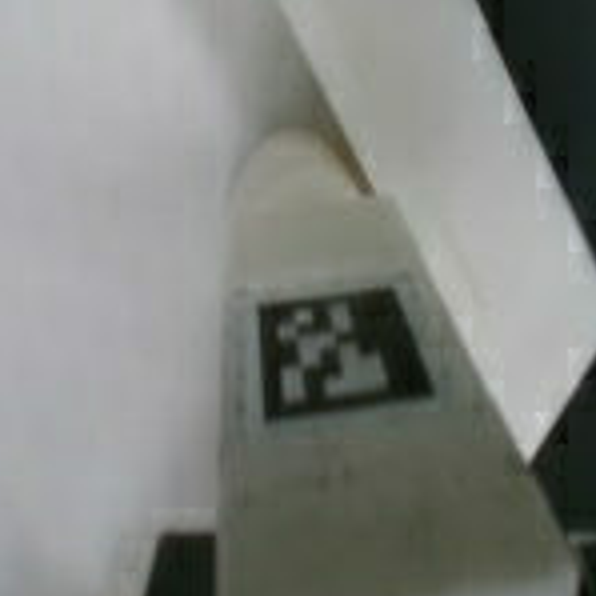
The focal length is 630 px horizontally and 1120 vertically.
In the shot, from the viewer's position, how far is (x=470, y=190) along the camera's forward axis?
0.123m

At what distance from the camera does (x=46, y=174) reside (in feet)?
0.466

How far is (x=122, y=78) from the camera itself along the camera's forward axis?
0.140m

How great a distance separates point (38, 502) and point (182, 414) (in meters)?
0.036

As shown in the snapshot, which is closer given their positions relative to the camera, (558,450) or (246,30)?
(246,30)

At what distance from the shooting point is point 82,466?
0.154m

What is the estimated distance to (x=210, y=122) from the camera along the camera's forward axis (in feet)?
0.470

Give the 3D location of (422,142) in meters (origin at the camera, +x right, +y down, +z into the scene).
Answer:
(0.024, -0.017, 0.120)

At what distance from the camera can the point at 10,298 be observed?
14.6cm

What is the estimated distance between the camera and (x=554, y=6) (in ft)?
0.488

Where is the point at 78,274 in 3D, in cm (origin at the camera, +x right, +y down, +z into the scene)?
(-5.0, -0.3, 14.6)

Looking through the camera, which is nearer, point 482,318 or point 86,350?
point 482,318

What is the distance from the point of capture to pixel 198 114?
14.3 centimetres

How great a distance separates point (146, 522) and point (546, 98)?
114 millimetres

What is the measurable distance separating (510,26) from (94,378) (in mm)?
109

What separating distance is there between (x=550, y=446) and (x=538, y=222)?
0.184 feet

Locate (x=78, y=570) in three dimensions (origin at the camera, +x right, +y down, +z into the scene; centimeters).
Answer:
(-5.3, 3.7, 15.8)

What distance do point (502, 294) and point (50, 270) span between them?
99 millimetres

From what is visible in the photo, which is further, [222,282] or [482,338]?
[222,282]

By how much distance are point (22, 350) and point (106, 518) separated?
0.030 m

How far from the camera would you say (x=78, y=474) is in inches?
6.07
